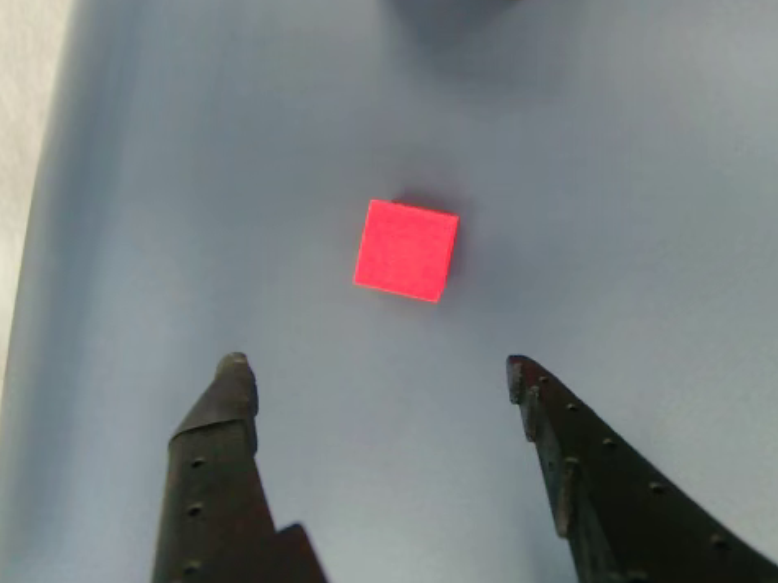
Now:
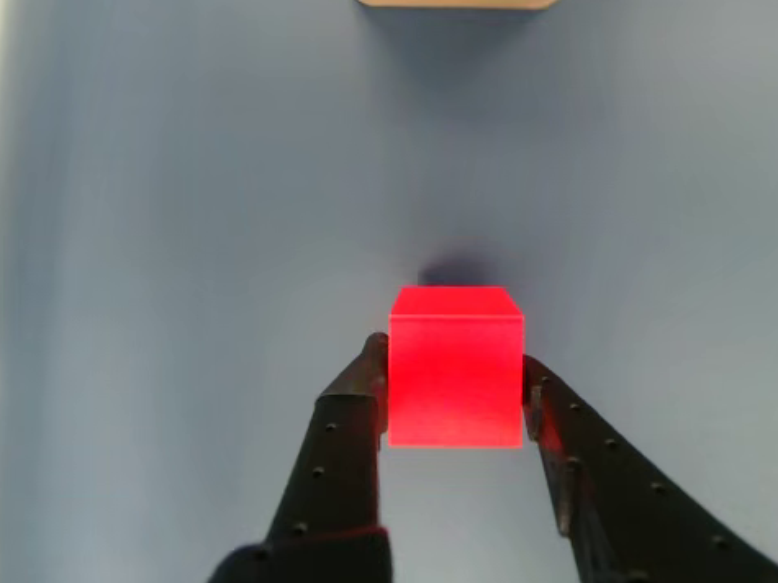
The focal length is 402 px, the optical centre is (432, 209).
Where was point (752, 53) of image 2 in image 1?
[685, 47]
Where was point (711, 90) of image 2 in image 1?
[651, 74]
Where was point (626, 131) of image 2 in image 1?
[583, 102]
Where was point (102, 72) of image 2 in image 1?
[167, 24]
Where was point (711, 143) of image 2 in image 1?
[649, 116]
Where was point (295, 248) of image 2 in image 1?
[311, 178]
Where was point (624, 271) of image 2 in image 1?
[575, 215]
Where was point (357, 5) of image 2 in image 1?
out of view
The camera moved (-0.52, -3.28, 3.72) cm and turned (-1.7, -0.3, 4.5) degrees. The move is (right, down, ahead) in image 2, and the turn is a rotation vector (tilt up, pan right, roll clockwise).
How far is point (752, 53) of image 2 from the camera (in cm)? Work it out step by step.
Match in image 1: (685, 47)
Lens distortion: small
With the camera's turn undone = (685, 47) rotated by (1.7, 0.3, -4.5) degrees = (677, 13)
Parallax in x = 677 - 752 = -75 px
Pixels from centre = 677 - 432 = 245 px
Depth = (focal length × move right - pixels from centre × move ahead) / parallax = (402 × (-0.52) - 245 × 3.72) / (-75) = (-209.04 - 911.4) / (-75) = -1120.44 / (-75) = 14.9 cm
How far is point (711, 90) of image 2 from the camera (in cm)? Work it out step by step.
Match in image 1: (651, 74)
Lens distortion: small
With the camera's turn undone = (651, 74) rotated by (1.7, 0.3, -4.5) degrees = (644, 43)
Parallax in x = 644 - 711 = -67 px
Pixels from centre = 644 - 432 = 212 px
Depth = (focal length × move right - pixels from centre × move ahead) / parallax = (402 × (-0.52) - 212 × 3.72) / (-67) = (-209.04 - 788.64) / (-67) = -997.68 / (-67) = 14.9 cm
